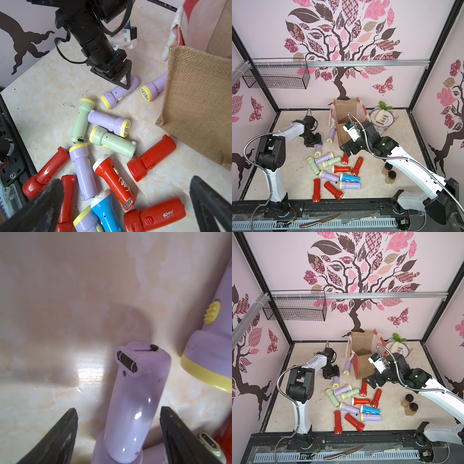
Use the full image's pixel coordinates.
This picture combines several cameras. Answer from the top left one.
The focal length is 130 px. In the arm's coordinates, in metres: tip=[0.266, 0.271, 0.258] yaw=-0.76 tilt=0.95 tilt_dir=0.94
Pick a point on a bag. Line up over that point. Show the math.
Bag: at (226, 110)
Where the gripper would land: (144, 184)
Error right in the image ≈ 0.132 m
Error up in the image ≈ 0.090 m
Image right, in the arm's axes = (cos(yaw), sin(yaw)) = (cos(-0.76), sin(-0.76)) = (0.725, -0.689)
Image up, in the arm's axes = (-sin(yaw), cos(yaw)) = (0.689, 0.725)
Move = error right · image right + error up · image up = 0.132 · (0.725, -0.689) + 0.090 · (0.689, 0.725) = (0.158, -0.026) m
Target = tip + move = (0.266, 0.271) + (0.158, -0.026) = (0.424, 0.245) m
Distance to move = √(0.158² + (-0.026)²) = 0.160 m
Lined up before moving (within 0.02 m)? 0.160 ≥ 0.02, so no
